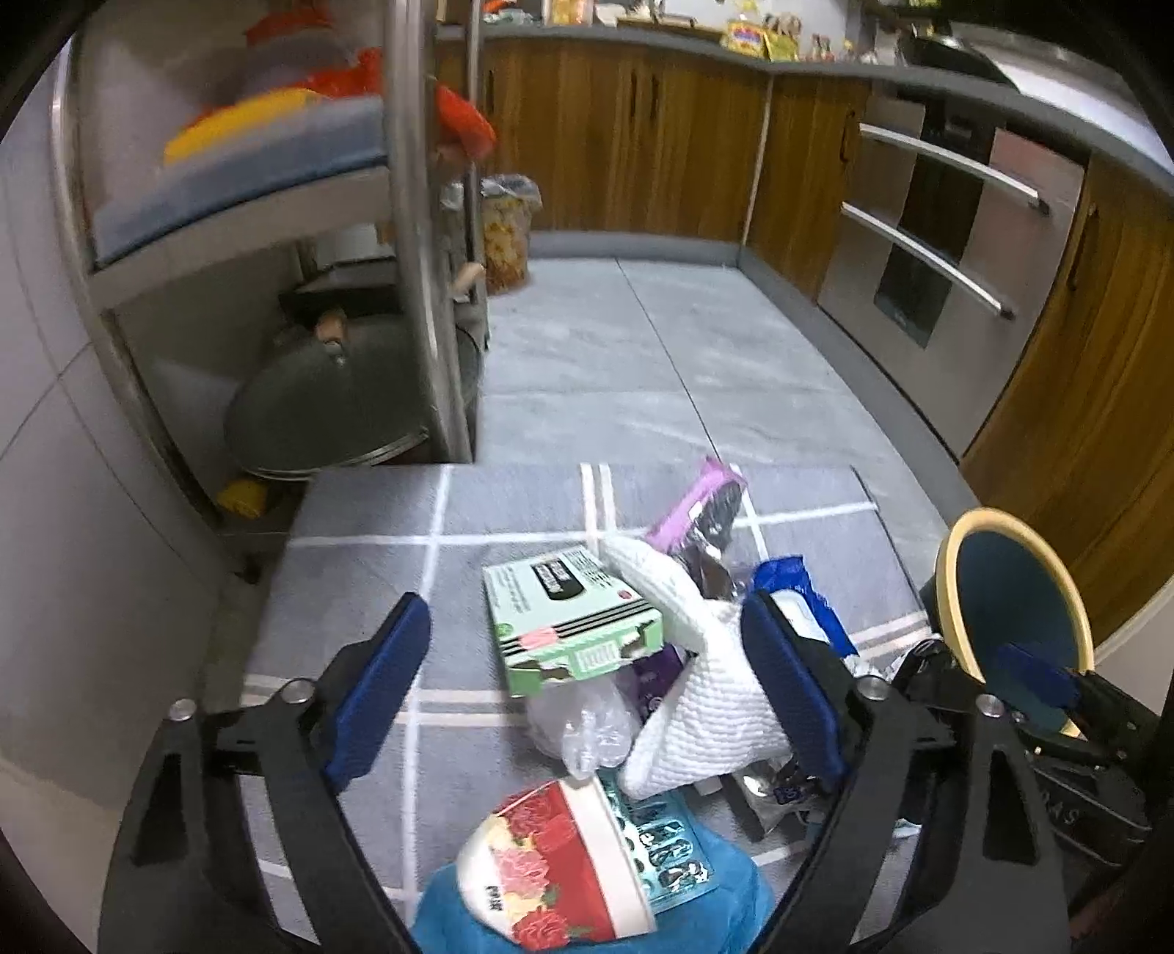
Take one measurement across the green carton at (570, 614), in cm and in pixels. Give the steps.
Actual size: about 7.3 cm
Opposite edges: (493, 635), (643, 596)
Size in the image = sqrt((643 - 493)^2 + (635 - 596)^2) = 155 px
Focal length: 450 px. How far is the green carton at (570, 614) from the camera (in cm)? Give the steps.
Distance = focal length * actual size / size in the image = 450 * 7.3 / 155 = 21.2 cm
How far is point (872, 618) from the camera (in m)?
0.28
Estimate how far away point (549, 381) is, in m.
0.86
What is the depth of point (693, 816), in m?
0.19
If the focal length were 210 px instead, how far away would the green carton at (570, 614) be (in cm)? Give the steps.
Distance = focal length * actual size / size in the image = 210 * 7.3 / 155 = 9.9 cm
